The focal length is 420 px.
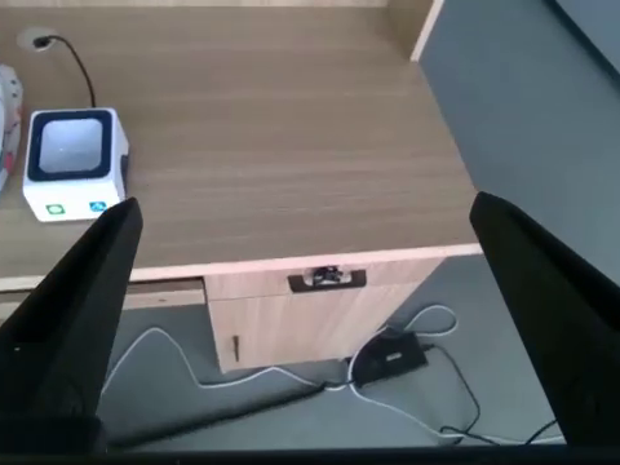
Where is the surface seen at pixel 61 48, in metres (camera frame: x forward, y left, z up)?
(0.575, 0.361, 0.268)

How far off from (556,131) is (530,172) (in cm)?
26.7

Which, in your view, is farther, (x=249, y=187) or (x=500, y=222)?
(x=249, y=187)

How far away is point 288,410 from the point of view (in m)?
1.099

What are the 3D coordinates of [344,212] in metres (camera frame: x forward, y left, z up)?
(0.533, -0.041, 0.025)

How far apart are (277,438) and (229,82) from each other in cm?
87.1

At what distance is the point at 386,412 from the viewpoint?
1137mm

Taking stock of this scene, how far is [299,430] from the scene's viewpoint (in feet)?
3.531

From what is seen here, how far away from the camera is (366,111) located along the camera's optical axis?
0.623m

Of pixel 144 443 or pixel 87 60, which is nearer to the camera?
pixel 87 60

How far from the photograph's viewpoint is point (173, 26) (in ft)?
2.082

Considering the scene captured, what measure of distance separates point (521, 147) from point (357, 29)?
116.5 centimetres

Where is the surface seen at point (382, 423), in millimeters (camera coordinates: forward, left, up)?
(1123, -188, -500)

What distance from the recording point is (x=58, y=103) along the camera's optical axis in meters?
0.532

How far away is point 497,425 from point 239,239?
103.8 cm

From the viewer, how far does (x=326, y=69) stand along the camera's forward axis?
652 mm

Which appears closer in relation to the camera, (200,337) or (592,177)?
(200,337)

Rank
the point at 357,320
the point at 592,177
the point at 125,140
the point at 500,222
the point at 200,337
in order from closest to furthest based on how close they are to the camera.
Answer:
1. the point at 500,222
2. the point at 125,140
3. the point at 357,320
4. the point at 200,337
5. the point at 592,177

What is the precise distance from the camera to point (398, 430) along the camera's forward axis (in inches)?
44.07

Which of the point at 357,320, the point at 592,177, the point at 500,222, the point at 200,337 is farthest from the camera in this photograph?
the point at 592,177

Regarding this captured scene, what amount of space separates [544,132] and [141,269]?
1.701 meters

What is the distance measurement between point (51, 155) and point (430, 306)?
111.5 centimetres

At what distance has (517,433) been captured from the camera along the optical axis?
46.28 inches
